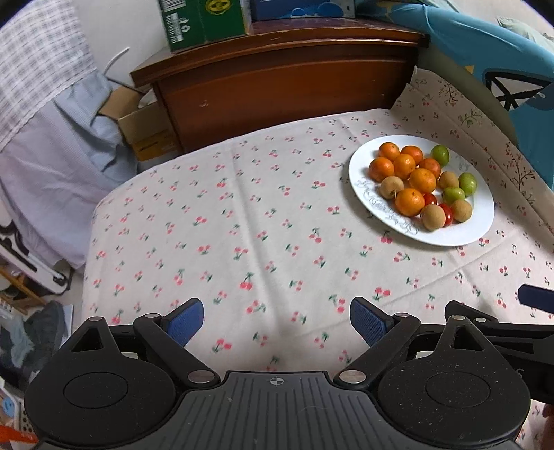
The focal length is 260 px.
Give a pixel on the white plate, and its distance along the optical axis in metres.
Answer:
[461, 232], 0.238 metres

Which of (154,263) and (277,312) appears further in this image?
(154,263)

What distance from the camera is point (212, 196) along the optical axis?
0.329m

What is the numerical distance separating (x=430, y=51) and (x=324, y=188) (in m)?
0.341

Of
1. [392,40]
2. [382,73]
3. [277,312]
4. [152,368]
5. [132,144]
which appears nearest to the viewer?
[152,368]

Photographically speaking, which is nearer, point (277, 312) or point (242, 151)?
point (277, 312)

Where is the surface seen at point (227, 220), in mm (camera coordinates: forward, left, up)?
(301, 59, 23)

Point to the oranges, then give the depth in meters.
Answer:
[403, 165], 0.285 meters

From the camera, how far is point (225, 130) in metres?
0.416

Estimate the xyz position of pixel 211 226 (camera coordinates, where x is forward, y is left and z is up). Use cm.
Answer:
(29.9, 7.9, 1.6)

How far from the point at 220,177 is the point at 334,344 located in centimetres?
26.1

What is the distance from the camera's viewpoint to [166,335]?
8.1 centimetres

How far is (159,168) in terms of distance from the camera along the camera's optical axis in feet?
1.249

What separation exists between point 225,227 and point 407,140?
299 millimetres

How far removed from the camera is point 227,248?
10.93 inches

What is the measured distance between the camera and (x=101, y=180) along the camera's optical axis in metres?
0.473

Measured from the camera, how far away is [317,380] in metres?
0.061

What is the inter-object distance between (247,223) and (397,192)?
177 millimetres

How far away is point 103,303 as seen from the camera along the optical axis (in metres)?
0.248

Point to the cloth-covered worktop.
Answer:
(242, 222)
